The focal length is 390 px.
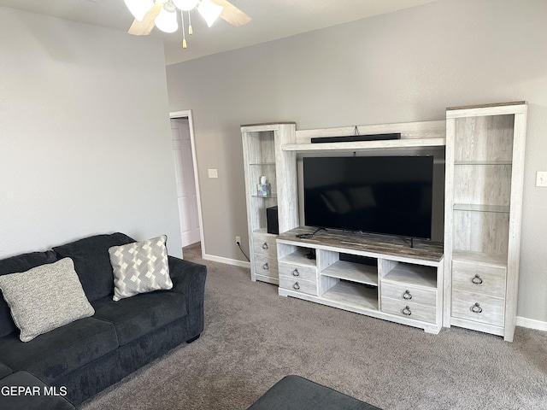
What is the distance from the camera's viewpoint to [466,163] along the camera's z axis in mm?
3119

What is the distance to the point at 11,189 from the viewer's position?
9.64 feet

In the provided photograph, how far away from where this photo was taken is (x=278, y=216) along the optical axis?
4.09 meters

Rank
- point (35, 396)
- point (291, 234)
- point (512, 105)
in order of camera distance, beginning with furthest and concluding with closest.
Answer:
point (291, 234)
point (512, 105)
point (35, 396)

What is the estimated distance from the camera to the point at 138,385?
2631 mm

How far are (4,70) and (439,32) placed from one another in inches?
131

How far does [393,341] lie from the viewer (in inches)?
118

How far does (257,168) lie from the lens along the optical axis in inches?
173

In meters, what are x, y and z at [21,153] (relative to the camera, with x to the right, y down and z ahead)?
(-1.91, -0.39, 2.99)

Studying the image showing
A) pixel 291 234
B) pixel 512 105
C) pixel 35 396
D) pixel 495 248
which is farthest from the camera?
pixel 291 234

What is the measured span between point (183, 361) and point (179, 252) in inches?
61.0

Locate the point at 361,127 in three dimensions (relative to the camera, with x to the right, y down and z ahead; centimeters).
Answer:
(81, -72, 366)

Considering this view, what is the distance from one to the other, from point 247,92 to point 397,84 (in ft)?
5.59

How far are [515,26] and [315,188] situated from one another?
6.55 feet

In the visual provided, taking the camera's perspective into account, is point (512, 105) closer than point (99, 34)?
Yes

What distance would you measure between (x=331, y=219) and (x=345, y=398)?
6.97ft

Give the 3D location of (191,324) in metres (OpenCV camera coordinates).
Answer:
(-0.64, 0.93, 3.08)

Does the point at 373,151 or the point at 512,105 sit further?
the point at 373,151

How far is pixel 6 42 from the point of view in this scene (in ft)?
9.42

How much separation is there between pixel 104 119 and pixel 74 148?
39 centimetres

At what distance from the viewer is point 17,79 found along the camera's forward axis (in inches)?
116

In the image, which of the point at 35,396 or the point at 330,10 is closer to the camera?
the point at 35,396

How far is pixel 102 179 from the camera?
3.51 meters
